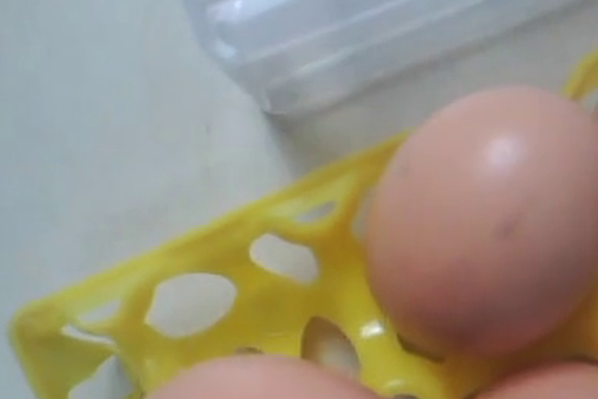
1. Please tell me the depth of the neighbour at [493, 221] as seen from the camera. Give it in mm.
121
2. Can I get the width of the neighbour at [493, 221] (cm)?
4.0
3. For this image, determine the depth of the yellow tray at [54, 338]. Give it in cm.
17.7
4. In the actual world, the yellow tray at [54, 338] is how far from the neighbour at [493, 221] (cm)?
10.6
